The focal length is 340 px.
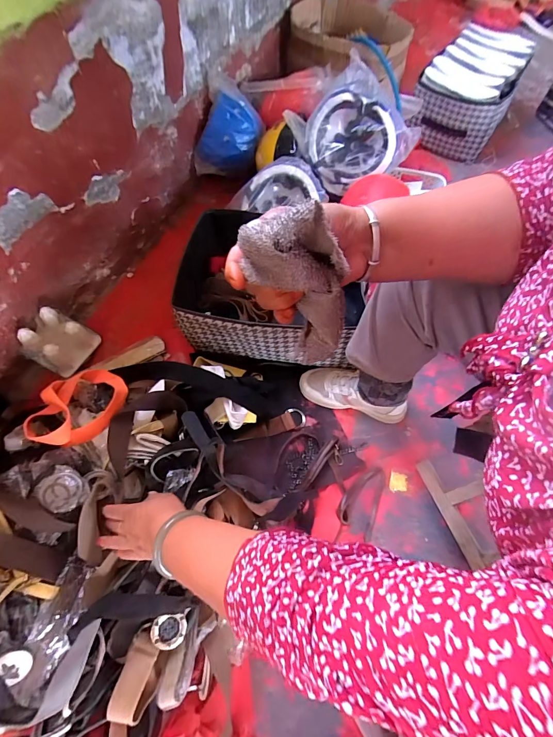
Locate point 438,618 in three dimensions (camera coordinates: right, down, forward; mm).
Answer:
(83, 128, 174)

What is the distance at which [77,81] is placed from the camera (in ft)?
2.088

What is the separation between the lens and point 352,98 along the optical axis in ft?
2.860

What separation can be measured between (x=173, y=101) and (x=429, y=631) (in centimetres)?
111.4

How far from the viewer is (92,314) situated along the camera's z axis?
34.97 inches

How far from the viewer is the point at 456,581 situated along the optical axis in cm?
19.2

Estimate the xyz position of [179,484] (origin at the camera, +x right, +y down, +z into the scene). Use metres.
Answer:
(-0.168, 0.201, 0.585)

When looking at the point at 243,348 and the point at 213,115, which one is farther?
the point at 213,115

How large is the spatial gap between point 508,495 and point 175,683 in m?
0.539

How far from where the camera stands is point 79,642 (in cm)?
43.1

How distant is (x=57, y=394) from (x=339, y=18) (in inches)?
55.99

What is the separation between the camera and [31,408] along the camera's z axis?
70.6cm

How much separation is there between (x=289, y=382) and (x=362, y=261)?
0.551 meters

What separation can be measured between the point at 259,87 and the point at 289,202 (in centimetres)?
38.5

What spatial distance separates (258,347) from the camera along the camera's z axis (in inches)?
29.50

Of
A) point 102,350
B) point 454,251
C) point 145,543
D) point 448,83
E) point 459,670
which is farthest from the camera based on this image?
point 448,83

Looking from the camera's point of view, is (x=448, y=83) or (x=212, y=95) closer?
(x=212, y=95)

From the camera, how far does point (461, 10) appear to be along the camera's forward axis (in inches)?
64.23

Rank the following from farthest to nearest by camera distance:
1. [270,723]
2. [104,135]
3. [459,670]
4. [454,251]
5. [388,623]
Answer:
[104,135]
[270,723]
[454,251]
[388,623]
[459,670]

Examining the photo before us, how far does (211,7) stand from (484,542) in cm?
135.6

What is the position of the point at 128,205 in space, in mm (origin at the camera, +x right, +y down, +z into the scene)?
(-383, -420, 875)

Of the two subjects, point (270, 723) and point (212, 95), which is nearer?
point (270, 723)

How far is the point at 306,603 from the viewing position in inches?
9.37
